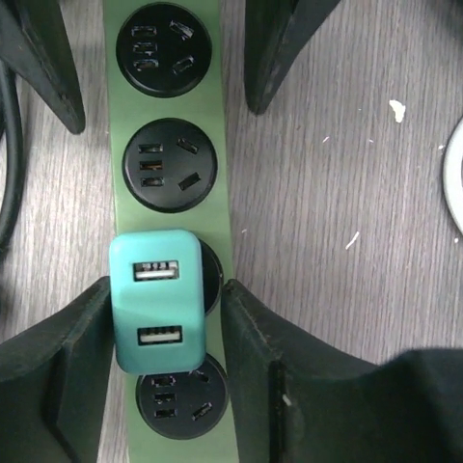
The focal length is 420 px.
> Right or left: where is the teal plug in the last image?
left
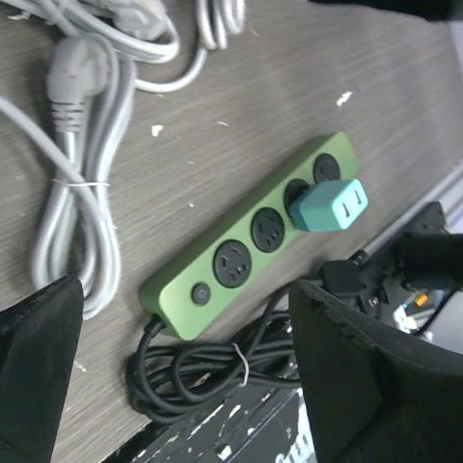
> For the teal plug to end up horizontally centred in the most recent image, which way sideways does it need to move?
left
